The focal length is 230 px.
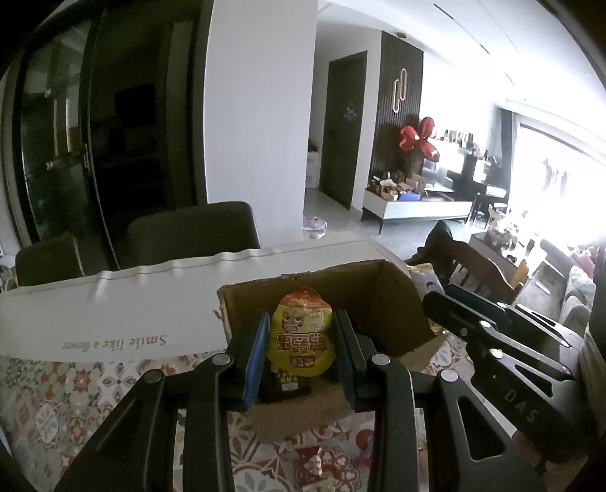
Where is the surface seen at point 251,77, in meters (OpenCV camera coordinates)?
(-0.253, -0.935, 0.924)

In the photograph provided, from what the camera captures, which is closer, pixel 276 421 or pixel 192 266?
pixel 276 421

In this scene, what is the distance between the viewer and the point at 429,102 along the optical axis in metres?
2.09

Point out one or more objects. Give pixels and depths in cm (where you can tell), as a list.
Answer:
- open cardboard box (394,303): 31.3 cm
- yellow snack pouch (301,337): 10.6 cm
- cloth (57,397)
- dark packet (286,382): 10.1 cm

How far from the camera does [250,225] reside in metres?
0.62

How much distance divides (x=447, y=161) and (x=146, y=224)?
352.4 centimetres

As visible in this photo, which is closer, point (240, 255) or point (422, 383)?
point (422, 383)

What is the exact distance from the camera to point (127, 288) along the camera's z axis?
1.425 ft

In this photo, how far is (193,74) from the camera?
0.80 m

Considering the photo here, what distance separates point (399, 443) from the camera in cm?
4.2

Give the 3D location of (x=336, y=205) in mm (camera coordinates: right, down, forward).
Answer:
(497, -699, 3075)

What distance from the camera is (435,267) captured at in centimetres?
68.2

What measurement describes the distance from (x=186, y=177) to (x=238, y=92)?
57.3cm

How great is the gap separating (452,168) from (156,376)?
3.79m

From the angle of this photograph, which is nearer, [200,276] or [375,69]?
[200,276]

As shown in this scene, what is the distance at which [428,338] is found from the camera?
0.25 metres

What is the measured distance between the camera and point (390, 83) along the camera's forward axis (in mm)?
1838

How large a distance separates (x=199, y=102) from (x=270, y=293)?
3.725ft
